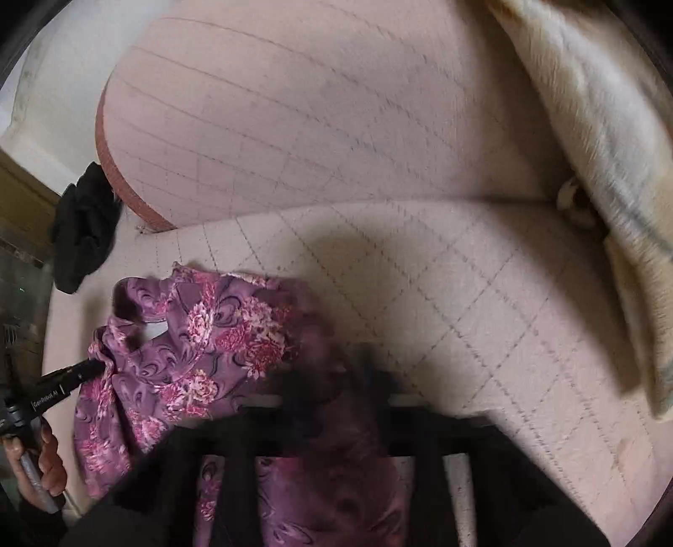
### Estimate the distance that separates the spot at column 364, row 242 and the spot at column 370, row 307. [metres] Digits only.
0.04

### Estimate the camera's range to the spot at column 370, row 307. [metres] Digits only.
0.14

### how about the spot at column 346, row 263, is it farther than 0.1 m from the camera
yes

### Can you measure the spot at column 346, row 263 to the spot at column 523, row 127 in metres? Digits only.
0.16

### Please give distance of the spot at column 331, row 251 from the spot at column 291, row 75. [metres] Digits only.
0.13

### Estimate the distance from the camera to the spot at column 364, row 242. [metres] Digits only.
0.16

